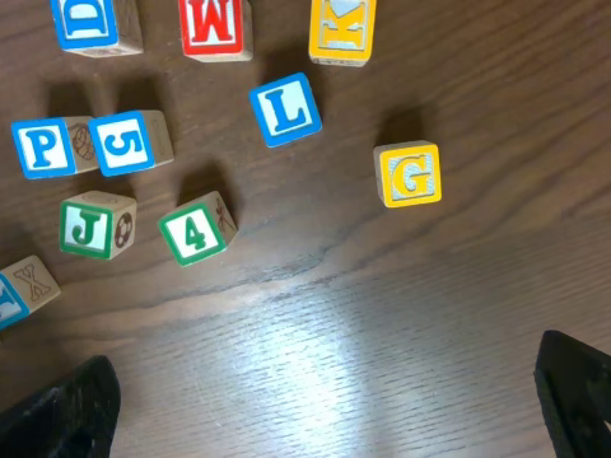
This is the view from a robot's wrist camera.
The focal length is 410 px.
Operator: How far does the wooden block seen at (13,293) sit from the gripper fingertips?
Robot: approx. 0.228 m
Operator: is the gripper right of the wooden cube seen at (97,218)
Robot: yes
Operator: how far do I still have to push forward to be even with the wooden cube seen at (97,218)
Robot: approx. 0.136 m
